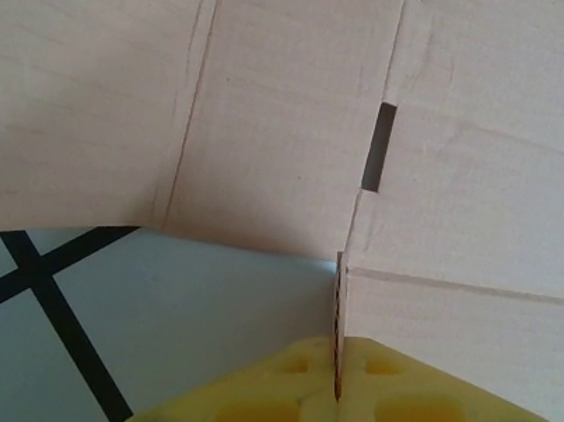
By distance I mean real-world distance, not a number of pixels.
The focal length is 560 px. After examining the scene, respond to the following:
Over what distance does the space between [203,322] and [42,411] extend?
31 millimetres

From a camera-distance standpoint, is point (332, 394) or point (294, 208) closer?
point (332, 394)

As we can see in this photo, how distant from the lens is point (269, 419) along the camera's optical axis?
0.07 meters

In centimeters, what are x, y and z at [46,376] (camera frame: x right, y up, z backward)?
(-4.1, -2.9, -10.3)

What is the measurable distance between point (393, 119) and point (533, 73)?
4.3 cm

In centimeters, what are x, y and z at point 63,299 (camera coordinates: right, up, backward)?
(-3.9, -1.6, -10.5)

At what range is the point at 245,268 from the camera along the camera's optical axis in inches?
4.63

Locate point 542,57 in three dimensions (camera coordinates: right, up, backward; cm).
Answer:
(6.8, 4.0, -13.7)

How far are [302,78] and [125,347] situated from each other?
6.4 cm

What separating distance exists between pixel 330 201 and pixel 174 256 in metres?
0.04

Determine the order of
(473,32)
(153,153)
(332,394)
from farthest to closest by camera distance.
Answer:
(473,32)
(153,153)
(332,394)

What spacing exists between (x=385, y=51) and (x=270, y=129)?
33 millimetres

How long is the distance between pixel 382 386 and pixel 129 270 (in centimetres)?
5.6

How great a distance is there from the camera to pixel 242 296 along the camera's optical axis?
11.7cm

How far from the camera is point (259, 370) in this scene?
3.22 inches

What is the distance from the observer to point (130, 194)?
4.27 inches

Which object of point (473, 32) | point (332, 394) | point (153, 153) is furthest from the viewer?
point (473, 32)

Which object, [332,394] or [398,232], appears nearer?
[332,394]

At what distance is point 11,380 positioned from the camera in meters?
0.10

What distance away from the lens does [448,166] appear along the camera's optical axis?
13.2 cm

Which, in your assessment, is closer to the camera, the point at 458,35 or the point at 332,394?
the point at 332,394

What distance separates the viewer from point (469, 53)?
0.13 metres

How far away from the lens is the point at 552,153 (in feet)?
0.47
